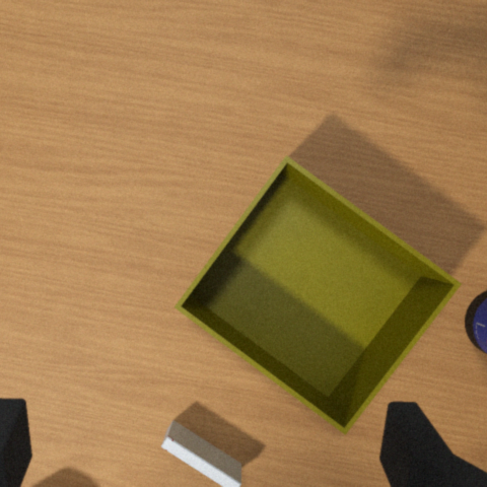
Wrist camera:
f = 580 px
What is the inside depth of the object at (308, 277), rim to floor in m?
0.061
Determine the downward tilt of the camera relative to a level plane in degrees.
88
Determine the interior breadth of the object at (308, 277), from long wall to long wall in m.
0.105
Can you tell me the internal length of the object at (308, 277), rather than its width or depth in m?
0.119
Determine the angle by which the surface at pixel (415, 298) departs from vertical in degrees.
0
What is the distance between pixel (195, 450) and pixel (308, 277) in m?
0.138
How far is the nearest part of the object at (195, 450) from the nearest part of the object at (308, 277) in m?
0.071
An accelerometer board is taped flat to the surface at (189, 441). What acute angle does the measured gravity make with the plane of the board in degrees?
0
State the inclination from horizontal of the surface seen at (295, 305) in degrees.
0
